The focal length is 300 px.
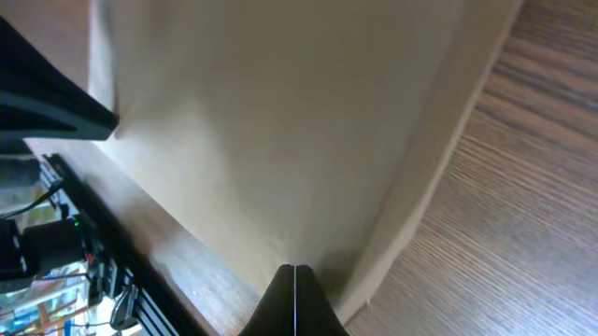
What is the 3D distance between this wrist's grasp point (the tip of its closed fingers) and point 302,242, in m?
0.128

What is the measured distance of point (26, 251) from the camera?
364mm

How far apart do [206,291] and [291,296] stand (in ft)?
0.927

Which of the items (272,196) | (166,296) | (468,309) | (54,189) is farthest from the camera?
(54,189)

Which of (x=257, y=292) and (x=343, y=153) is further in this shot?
(x=257, y=292)

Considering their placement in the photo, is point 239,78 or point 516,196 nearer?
point 516,196

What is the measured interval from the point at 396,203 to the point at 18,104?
0.644ft

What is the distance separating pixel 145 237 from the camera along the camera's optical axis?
0.383 metres

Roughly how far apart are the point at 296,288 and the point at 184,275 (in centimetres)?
30.7

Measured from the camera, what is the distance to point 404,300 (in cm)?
19.3

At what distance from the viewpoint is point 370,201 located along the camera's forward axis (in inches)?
7.58

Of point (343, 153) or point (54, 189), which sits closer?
point (343, 153)

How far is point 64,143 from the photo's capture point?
513 mm

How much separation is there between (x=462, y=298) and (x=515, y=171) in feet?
0.254

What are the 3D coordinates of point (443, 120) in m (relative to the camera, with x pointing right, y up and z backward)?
(0.080, 0.025, -0.164)

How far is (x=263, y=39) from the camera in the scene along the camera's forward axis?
219 millimetres

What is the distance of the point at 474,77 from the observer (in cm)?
15.4

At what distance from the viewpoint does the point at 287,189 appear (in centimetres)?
22.7

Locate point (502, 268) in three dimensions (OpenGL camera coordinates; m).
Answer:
(0.109, -0.054, -0.159)

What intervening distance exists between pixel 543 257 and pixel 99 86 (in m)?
0.478

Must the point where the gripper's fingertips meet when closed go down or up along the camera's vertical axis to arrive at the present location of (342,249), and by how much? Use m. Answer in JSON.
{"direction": "down", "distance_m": 0.021}

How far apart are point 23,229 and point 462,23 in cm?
51.1

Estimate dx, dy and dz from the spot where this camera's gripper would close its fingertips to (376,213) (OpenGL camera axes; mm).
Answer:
(51, 5, -97)

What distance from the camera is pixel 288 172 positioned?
224 millimetres

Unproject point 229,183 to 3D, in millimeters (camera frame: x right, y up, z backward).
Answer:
(-58, -14, -261)

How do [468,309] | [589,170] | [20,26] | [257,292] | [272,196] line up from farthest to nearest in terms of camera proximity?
[20,26] → [257,292] → [272,196] → [468,309] → [589,170]

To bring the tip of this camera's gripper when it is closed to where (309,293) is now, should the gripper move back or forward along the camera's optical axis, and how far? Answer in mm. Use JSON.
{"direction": "back", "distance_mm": 23}
